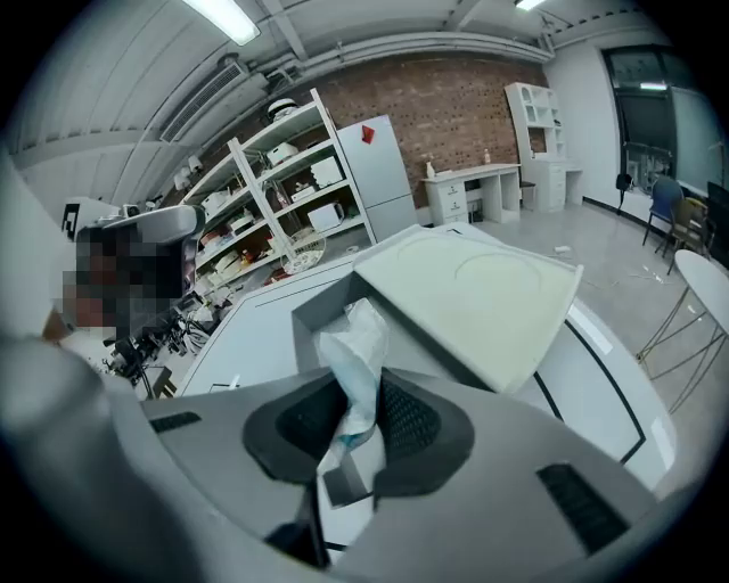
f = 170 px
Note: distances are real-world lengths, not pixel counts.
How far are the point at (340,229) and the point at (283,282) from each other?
1.44 meters
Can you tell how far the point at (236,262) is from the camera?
2.16 meters
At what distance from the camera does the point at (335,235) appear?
2.48 meters
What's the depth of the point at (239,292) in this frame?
2.17 meters
